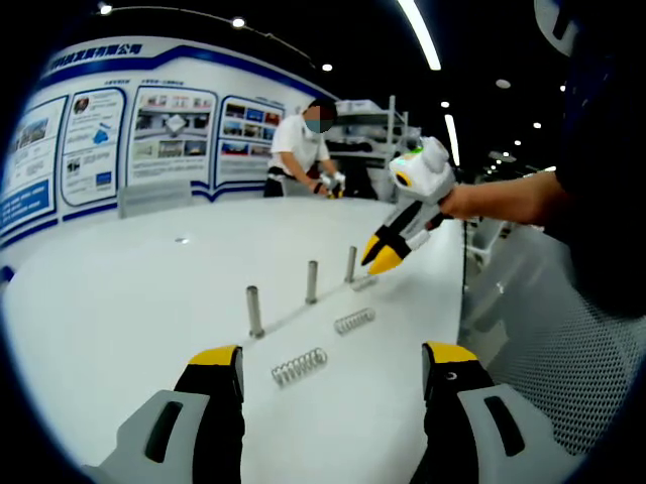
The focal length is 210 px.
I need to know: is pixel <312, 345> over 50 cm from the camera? nope
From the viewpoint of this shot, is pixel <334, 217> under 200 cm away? yep
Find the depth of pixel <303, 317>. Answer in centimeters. 25 cm
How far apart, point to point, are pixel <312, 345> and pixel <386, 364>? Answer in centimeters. 8 cm
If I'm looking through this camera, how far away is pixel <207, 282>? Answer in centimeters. 30 cm
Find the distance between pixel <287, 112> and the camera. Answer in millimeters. 2599 mm
